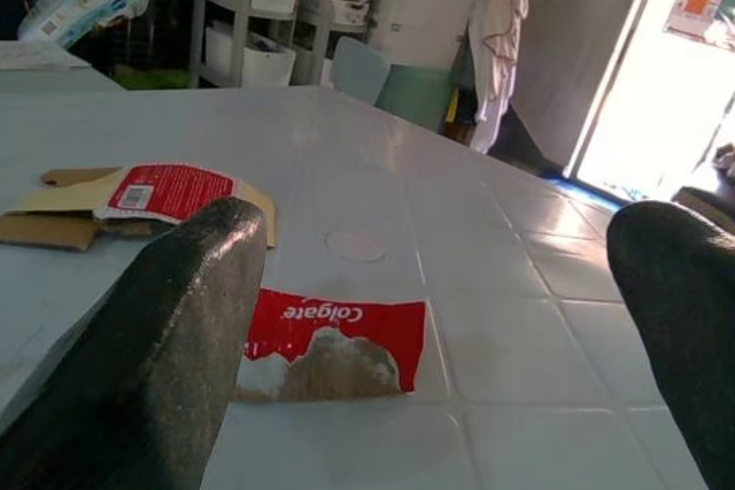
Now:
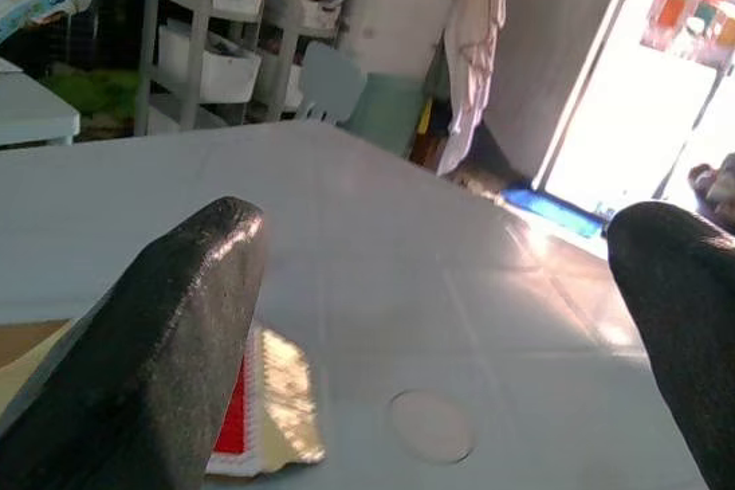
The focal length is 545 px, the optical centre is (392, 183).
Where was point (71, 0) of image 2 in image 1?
[130, 6]
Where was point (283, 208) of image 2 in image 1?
[280, 135]
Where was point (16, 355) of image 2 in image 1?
[87, 178]
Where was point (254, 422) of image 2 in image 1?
hidden
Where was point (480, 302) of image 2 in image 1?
[424, 197]
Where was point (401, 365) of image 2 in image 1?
[345, 219]
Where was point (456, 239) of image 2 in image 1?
[420, 163]
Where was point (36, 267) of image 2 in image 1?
[99, 149]
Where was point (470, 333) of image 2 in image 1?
[406, 210]
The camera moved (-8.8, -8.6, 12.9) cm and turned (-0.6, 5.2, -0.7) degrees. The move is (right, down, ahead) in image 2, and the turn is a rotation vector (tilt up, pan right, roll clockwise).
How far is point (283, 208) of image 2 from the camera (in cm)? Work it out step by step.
Same point in image 1: (280, 135)
Lens distortion: small
With the camera's turn undone = (280, 135) rotated by (0.6, -5.2, 0.7) degrees = (228, 126)
Disparity in y = 126 − 208 = -82 px
Pixels from centre = 126 − 183 = -57 px
Depth = (focal length × move down − pixels from centre × move ahead) ÷ disparity = (545 × (-8.6) − (-57) × 12.9) ÷ (-82) = (-4687 − (-735.3)) ÷ (-82) = -3951.7 ÷ (-82) = 48.2 cm
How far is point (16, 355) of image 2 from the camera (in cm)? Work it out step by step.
Same point in image 1: (87, 178)
Lens distortion: small
With the camera's turn undone = (87, 178) rotated by (0.6, -5.2, 0.7) degrees = (18, 168)
Disparity in y = 168 − 355 = -187 px
Pixels from centre = 168 − 183 = -15 px
Depth = (focal length × move down − pixels from centre × move ahead) ÷ disparity = (545 × (-8.6) − (-15) × 12.9) ÷ (-187) = (-4687 − (-193.5)) ÷ (-187) = -4493.5 ÷ (-187) = 24.0 cm
